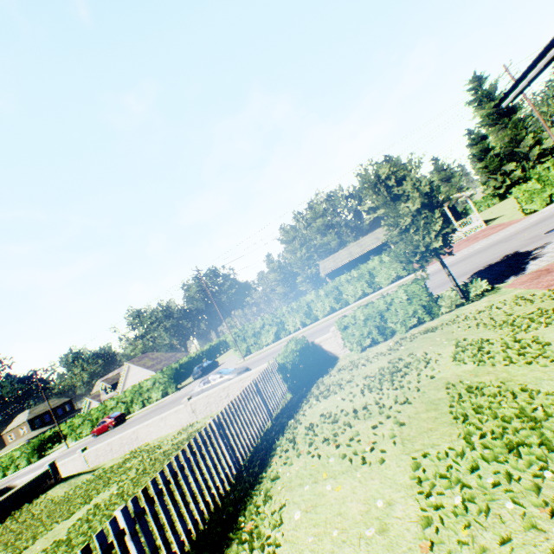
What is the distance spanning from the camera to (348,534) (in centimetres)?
309

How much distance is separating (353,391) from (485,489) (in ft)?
14.4

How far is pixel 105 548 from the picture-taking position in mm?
3326

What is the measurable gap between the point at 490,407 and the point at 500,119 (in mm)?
88704

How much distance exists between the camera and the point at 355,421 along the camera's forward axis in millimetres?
5316

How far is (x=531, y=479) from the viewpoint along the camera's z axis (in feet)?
8.87

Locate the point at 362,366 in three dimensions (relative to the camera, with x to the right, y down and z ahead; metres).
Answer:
(2.78, 2.92, 9.04)

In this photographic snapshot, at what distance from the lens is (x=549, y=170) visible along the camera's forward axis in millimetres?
55781

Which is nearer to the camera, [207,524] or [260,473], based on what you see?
[207,524]

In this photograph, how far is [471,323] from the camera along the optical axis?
8.27 metres

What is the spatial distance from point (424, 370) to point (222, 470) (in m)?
4.71

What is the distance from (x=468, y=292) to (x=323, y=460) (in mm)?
10240

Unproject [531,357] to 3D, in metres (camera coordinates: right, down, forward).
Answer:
(4.39, 1.39, 4.77)

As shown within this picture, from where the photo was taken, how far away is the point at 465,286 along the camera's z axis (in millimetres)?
11695

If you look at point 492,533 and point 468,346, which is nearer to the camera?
point 492,533

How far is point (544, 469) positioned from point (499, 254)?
59.1ft

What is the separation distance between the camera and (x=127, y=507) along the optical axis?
375 cm

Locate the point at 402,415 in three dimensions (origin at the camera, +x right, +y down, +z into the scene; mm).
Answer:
(2129, 2350, 4715)

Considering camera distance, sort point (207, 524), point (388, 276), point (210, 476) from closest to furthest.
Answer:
point (207, 524), point (210, 476), point (388, 276)

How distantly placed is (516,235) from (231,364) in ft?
98.3

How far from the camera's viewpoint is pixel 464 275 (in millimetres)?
16375

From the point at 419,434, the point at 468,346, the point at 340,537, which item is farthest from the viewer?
the point at 468,346
